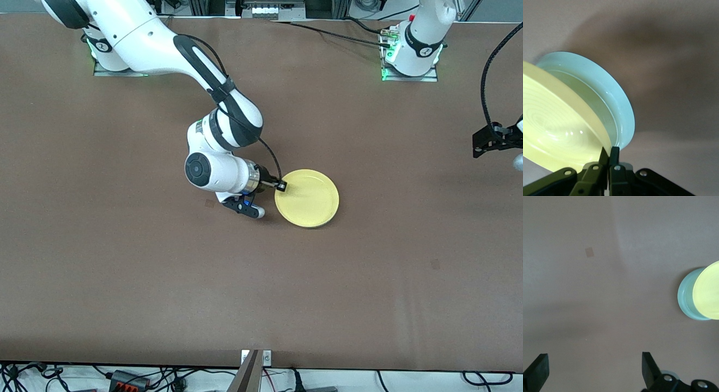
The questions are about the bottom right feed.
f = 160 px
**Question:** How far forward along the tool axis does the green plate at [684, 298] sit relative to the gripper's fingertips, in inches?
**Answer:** about 13.9 in

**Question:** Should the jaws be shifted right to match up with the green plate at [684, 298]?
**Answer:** yes

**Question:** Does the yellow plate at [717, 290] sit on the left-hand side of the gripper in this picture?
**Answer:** no

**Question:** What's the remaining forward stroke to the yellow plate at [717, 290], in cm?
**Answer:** about 29.6 cm

